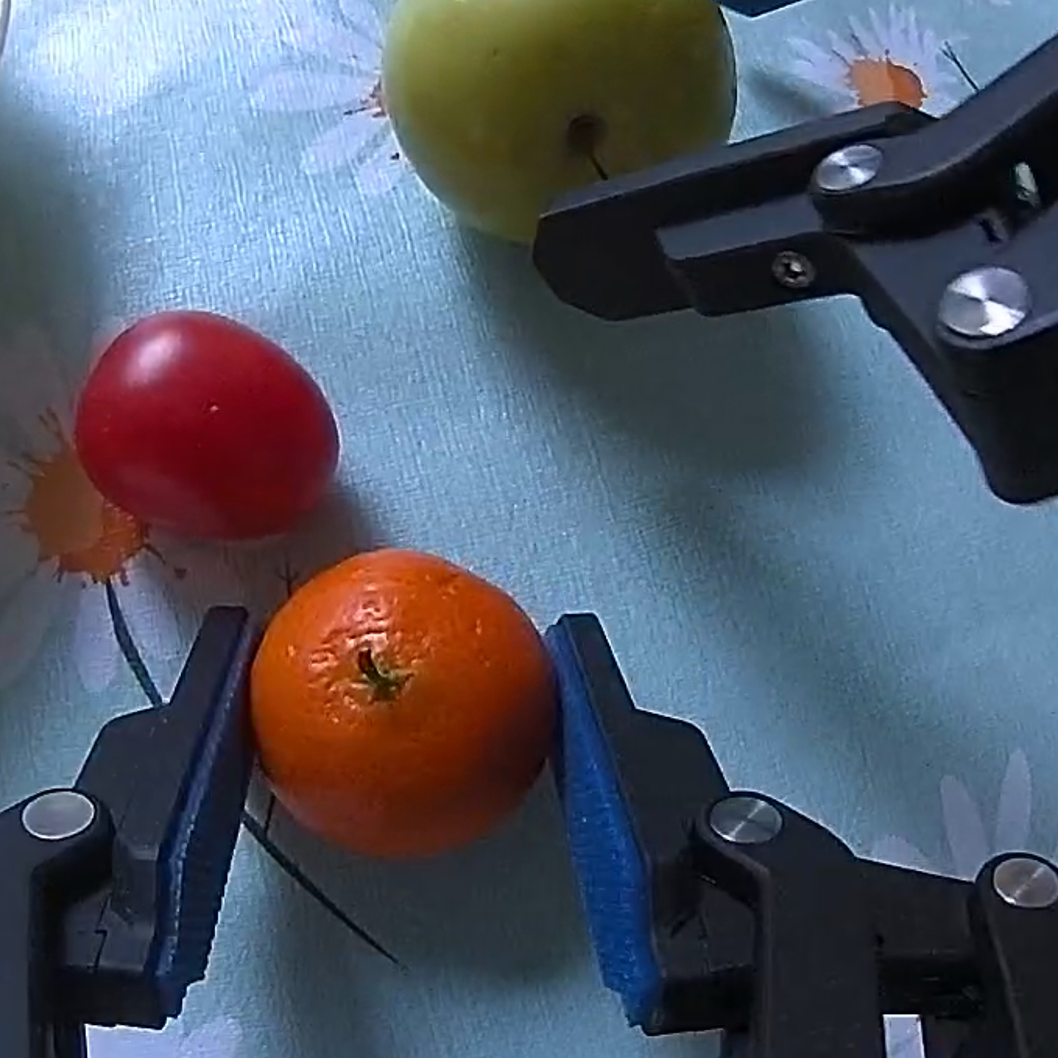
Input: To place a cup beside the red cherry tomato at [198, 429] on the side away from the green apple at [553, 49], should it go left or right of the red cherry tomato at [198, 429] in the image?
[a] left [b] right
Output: a
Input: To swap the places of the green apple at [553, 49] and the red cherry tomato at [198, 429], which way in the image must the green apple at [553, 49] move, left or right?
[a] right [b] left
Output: b
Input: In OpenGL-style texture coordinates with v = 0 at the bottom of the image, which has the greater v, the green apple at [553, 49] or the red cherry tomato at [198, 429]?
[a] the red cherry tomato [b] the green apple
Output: b
